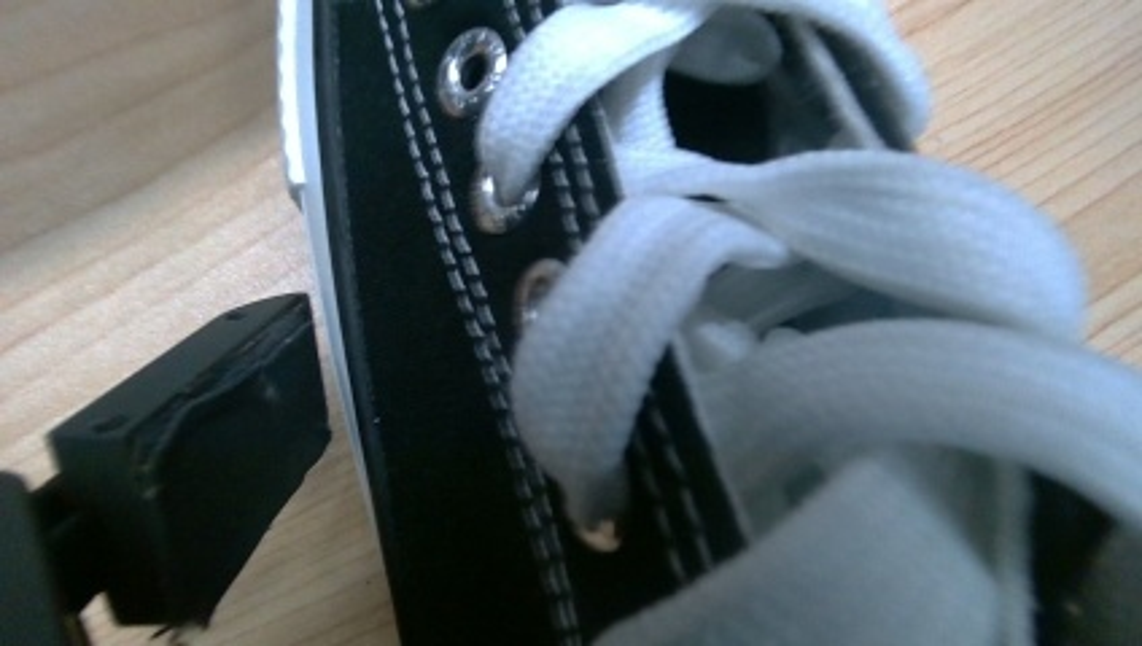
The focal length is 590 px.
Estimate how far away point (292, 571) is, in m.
0.104
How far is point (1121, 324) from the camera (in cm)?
12.0
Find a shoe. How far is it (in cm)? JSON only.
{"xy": [744, 421], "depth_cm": 4.7}
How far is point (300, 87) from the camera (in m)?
0.076
